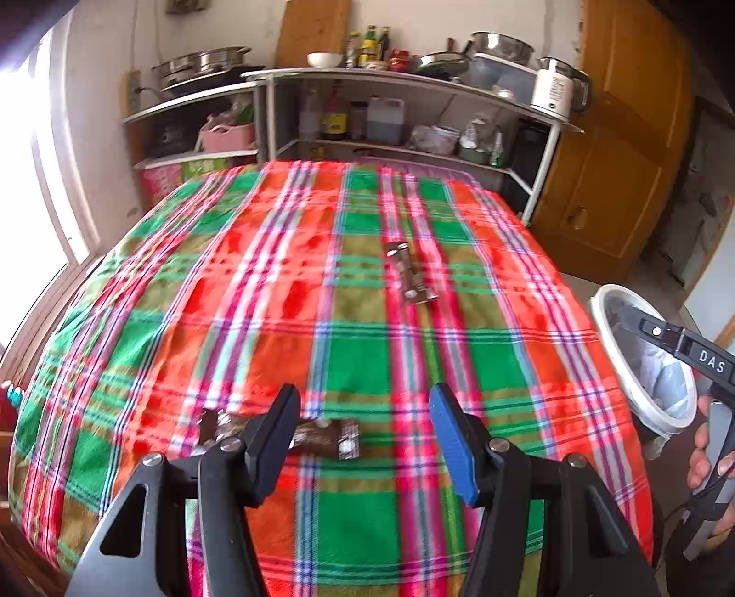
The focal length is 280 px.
Which is the more faraway one, the surface at (391, 276) or the surface at (436, 137)? Answer in a sentence.
Answer: The surface at (436, 137) is more distant.
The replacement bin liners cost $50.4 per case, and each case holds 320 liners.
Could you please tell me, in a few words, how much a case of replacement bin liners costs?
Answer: $50.4 per case
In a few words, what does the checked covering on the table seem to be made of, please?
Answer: Fabric or cloth
At what distance from the camera does the surface at (433, 115) appear? Tell me briefly.
Answer: Somewhere near 1.037 m.
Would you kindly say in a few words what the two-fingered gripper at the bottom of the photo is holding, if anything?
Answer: Nothing between its fingers
Depth estimate for the spot at (399, 82), please. Answer in a sentence.
Answer: Its depth is about 0.734 m.
Would you say the table at (367, 348) lies more than 0.4 m from where the camera is? Write 1 for yes and 0 for no.
Answer: 0
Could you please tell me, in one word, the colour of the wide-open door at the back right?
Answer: Brown
